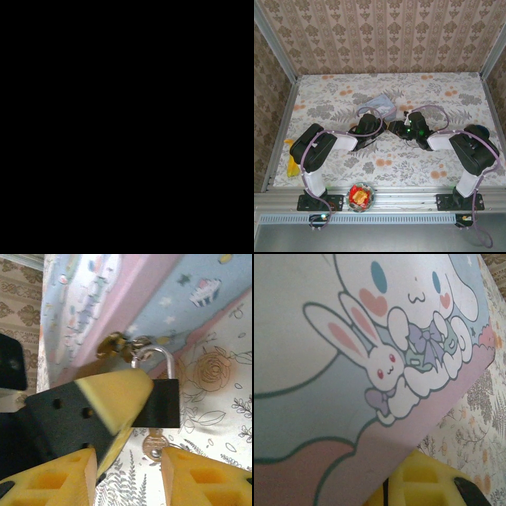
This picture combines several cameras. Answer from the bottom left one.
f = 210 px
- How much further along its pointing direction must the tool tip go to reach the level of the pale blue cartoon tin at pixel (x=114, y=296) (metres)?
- about 0.037 metres
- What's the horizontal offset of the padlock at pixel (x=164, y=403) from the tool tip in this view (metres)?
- right by 0.021 metres
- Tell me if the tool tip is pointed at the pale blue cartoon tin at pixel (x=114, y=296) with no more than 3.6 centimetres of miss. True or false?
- false
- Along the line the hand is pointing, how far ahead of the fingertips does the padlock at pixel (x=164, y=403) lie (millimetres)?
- about 31 millimetres
